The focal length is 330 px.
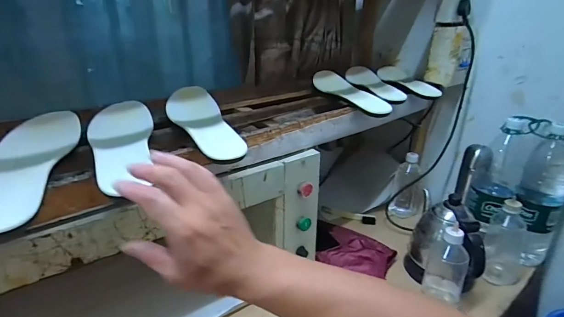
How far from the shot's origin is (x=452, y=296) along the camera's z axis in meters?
0.63

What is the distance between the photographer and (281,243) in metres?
0.65

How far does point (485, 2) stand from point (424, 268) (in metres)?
0.64

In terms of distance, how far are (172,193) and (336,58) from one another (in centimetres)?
77.1

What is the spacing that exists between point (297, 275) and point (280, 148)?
0.31 m

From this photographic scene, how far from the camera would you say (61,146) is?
46.4cm

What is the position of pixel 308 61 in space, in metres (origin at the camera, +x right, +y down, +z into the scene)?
(0.073, -0.263, 0.904)

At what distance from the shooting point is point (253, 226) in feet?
1.94

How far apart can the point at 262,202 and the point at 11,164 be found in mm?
356

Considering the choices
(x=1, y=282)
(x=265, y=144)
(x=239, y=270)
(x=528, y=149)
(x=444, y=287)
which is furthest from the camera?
(x=528, y=149)

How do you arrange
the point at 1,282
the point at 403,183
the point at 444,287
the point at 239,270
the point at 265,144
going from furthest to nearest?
the point at 403,183 > the point at 444,287 > the point at 265,144 > the point at 1,282 > the point at 239,270

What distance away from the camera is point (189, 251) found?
11.42 inches

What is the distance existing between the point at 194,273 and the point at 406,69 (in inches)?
33.69

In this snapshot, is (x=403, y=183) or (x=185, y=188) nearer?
(x=185, y=188)

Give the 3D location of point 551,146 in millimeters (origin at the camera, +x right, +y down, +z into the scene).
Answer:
(565, -25, 699)

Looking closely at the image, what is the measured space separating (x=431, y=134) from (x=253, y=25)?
0.58 meters

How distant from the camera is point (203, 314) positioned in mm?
626

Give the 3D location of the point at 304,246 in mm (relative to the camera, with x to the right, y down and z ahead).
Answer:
(47, 182, 686)

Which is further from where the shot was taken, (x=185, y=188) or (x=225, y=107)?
(x=225, y=107)

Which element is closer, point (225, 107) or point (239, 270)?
point (239, 270)

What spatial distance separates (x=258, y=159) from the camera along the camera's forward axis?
1.895ft

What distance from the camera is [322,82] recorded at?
814mm

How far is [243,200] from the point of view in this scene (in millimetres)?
562
